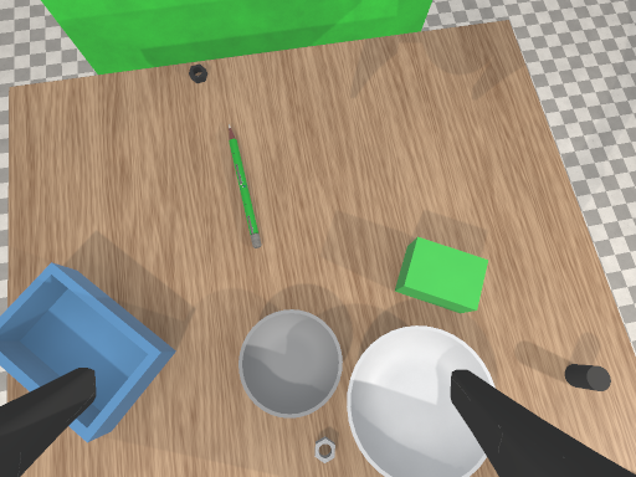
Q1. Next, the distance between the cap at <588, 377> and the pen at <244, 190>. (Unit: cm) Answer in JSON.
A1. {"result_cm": 33.8}

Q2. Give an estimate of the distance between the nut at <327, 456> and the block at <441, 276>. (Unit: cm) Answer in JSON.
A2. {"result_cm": 17.7}

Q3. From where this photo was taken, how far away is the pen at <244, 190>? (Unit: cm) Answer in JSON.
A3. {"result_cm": 37.5}

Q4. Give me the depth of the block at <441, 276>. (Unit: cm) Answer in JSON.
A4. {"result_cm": 33.2}

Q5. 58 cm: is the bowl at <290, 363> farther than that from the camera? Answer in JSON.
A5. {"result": false}

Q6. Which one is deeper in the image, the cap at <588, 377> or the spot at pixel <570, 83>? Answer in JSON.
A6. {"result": "spot at pixel <570, 83>"}

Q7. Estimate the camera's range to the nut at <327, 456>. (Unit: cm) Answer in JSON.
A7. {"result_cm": 32.2}

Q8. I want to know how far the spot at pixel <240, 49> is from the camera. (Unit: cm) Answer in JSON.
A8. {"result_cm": 66.9}

